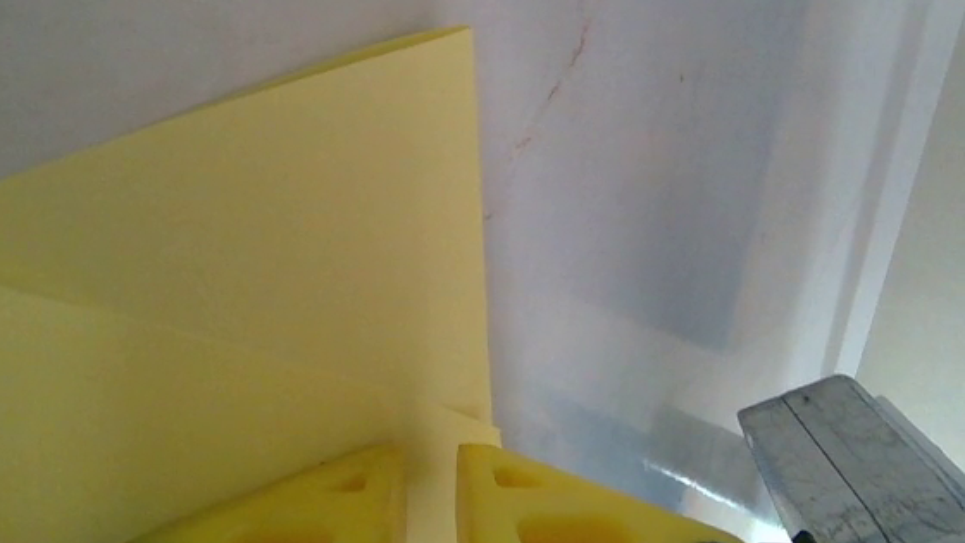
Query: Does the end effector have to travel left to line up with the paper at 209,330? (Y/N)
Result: Y
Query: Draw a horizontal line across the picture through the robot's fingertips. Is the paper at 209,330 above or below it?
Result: above
